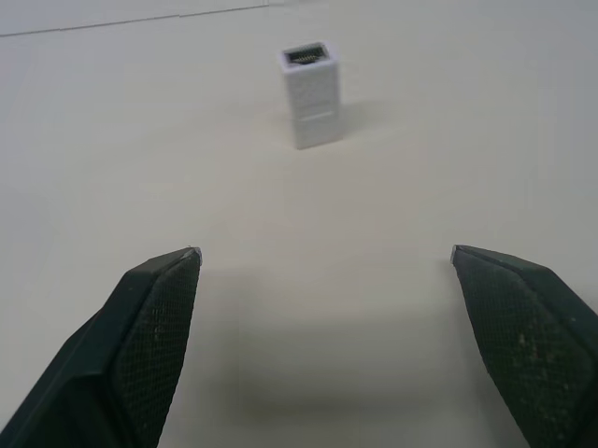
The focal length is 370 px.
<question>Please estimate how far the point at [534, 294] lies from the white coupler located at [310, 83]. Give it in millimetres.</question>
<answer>About 89 millimetres.</answer>
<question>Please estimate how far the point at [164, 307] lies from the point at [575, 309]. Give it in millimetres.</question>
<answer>About 75 millimetres.</answer>
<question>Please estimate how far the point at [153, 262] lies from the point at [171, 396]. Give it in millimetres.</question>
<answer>About 29 millimetres.</answer>
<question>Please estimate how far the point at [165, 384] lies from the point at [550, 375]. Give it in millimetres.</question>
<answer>About 70 millimetres.</answer>
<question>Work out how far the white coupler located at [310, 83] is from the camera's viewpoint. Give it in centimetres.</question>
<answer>About 12.0 centimetres.</answer>
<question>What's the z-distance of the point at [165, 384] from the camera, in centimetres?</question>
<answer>About 7.3 centimetres.</answer>
